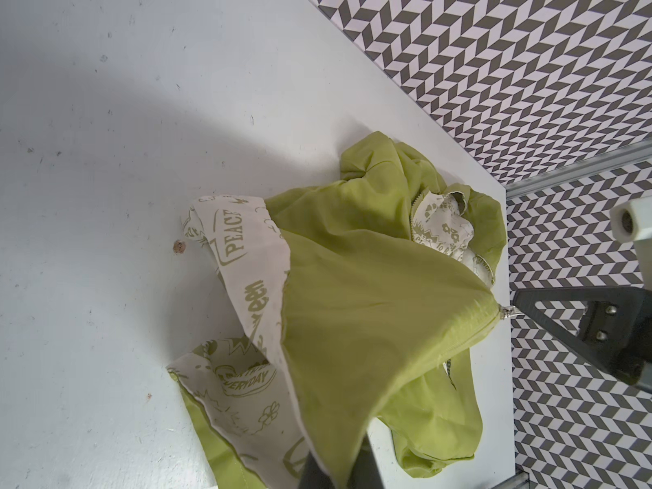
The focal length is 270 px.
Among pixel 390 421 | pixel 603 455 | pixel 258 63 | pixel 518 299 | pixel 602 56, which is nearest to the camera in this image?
pixel 518 299

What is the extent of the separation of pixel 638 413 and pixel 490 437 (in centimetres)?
35.3

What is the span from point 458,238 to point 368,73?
0.331 metres

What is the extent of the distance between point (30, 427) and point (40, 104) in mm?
225

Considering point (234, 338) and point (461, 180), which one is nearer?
point (234, 338)

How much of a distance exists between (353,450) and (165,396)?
23.6 centimetres

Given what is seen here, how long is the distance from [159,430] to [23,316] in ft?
0.423

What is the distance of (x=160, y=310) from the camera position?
0.803 ft

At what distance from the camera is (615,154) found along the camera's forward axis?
0.675 meters

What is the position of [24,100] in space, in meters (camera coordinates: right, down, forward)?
(-0.231, -0.103, 0.219)

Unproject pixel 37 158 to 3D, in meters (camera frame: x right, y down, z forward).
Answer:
(-0.221, -0.061, 0.216)

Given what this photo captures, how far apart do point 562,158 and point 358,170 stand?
26.37 inches

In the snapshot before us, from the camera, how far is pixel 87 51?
253 mm

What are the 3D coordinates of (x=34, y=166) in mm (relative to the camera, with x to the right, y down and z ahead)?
(-222, -55, 214)

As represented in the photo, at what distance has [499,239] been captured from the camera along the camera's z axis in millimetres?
527

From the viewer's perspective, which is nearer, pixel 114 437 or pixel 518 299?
pixel 114 437

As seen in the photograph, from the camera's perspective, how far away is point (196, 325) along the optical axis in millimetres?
260

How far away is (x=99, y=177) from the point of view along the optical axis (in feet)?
0.779

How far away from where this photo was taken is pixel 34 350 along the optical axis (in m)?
0.193

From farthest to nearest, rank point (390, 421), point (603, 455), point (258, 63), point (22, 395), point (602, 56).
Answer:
1. point (603, 455)
2. point (602, 56)
3. point (258, 63)
4. point (390, 421)
5. point (22, 395)

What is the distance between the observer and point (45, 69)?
23.1cm

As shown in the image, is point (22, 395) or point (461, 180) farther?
point (461, 180)

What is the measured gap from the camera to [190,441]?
0.239m
